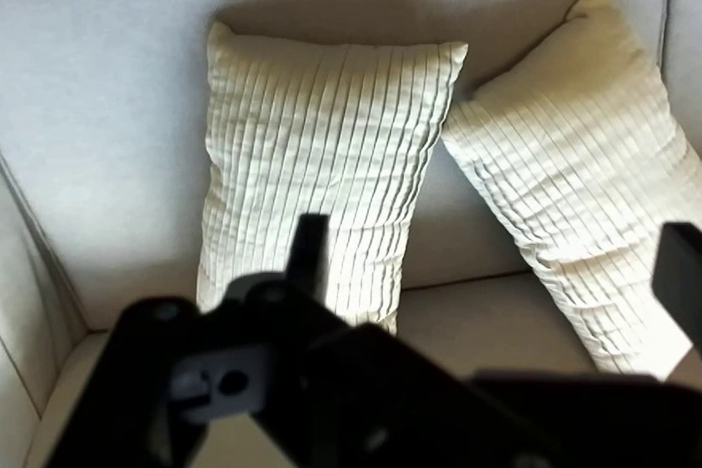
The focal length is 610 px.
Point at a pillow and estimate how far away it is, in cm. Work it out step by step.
Pixel: (575, 156)
Endpoints: (522, 254), (686, 141)
Apparent span = √((686 − 522)² + (254 − 141)²) = 199 px
True span ≈ 22.3 cm
Depth = focal length × true span / apparent span = 610 × 22.3 / 199 = 68.4 cm
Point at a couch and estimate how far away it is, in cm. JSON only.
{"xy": [31, 4], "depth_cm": 69.2}
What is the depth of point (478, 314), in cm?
85.6
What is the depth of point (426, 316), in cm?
86.5
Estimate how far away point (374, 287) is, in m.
0.72
